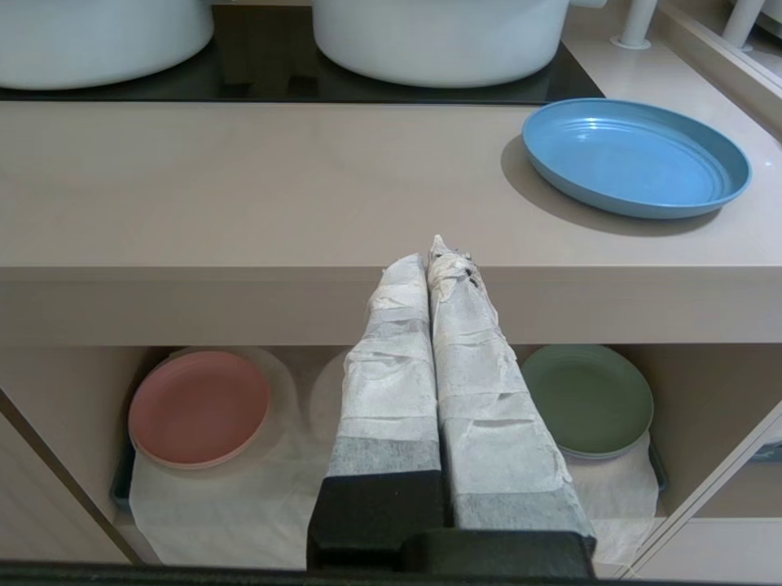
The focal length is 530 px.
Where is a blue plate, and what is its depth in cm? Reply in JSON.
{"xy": [636, 159], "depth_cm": 48.8}
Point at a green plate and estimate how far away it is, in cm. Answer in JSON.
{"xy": [589, 387], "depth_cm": 77.7}
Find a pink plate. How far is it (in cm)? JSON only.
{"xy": [202, 397], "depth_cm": 76.7}
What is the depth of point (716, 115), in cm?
55.9
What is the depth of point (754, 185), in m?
0.46
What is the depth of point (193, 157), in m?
0.47
